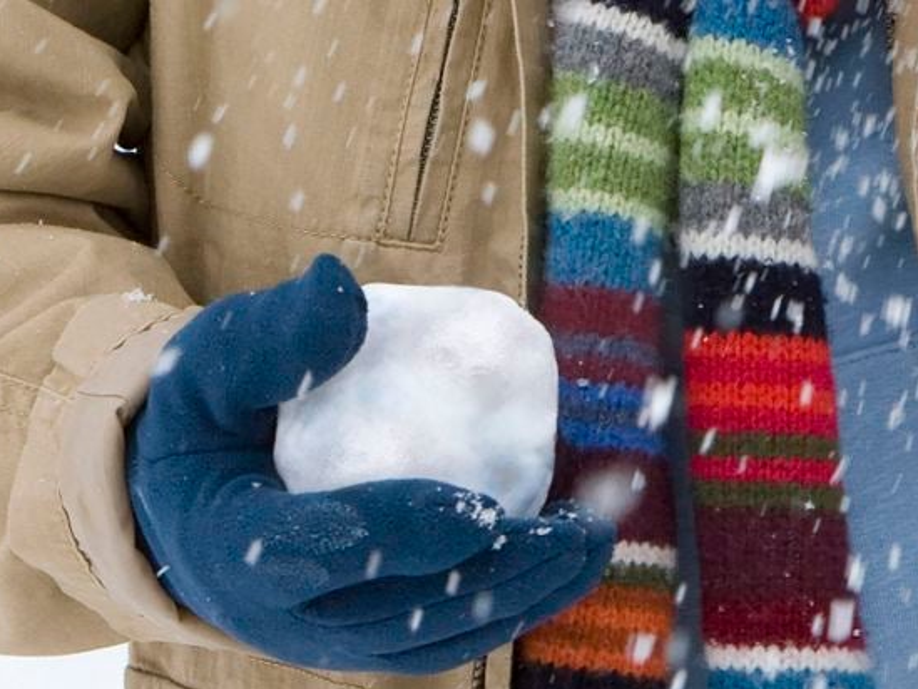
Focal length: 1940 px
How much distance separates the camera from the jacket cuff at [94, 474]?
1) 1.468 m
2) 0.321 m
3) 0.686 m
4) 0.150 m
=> 3
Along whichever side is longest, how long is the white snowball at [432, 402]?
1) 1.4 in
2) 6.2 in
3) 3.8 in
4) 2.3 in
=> 3
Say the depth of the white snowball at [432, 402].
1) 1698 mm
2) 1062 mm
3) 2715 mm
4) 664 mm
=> 4
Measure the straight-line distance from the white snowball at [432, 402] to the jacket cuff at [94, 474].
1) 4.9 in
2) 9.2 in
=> 1
